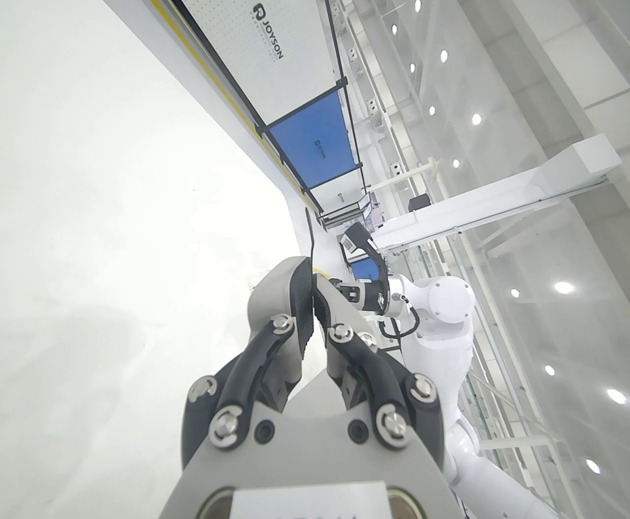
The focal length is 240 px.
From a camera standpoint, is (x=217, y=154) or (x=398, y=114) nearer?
(x=217, y=154)

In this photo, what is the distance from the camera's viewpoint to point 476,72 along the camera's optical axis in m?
3.97

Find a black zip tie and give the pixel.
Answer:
(312, 240)

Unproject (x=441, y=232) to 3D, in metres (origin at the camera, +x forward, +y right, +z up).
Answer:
(3.862, 2.240, 0.737)

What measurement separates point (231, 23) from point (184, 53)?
44.4cm

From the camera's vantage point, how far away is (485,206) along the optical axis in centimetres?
348.4

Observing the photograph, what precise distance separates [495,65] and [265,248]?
570.9 cm

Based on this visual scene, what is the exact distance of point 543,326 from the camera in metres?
4.05

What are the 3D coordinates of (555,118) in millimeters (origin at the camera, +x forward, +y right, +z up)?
(3131, 3571, 2324)

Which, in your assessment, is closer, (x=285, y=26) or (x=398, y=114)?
(x=285, y=26)

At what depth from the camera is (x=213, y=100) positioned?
1694mm

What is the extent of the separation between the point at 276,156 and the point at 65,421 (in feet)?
10.21

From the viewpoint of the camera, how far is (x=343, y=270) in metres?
4.42

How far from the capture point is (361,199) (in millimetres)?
3514

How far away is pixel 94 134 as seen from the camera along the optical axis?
22.0 centimetres

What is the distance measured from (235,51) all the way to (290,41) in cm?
45.0

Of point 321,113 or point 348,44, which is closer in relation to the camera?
point 321,113

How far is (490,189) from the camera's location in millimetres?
3461
